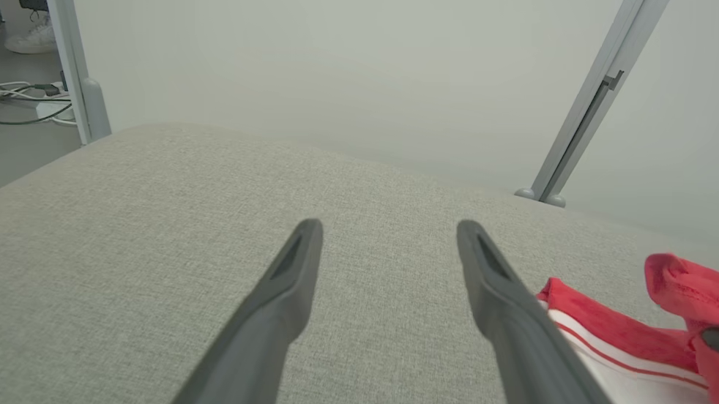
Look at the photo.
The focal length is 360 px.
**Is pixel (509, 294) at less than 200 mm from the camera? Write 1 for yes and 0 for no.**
1

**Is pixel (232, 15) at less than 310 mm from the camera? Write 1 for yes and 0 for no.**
0

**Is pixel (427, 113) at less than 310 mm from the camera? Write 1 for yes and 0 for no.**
0

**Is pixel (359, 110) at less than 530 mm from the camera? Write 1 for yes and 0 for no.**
0

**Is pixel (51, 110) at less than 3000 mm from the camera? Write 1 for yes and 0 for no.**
1

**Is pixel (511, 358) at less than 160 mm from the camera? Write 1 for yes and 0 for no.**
1

